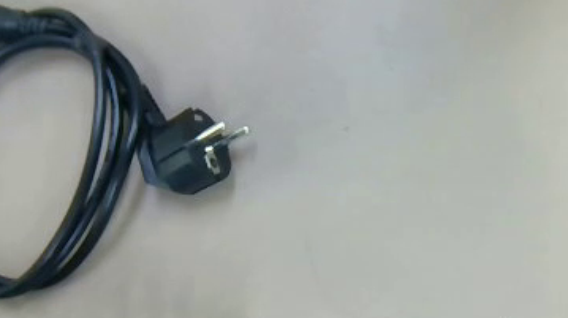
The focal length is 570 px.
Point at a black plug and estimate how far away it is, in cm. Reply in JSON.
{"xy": [182, 152], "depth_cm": 25.3}
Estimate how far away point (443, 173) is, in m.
0.277
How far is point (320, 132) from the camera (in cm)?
27.9
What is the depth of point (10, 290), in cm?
27.0
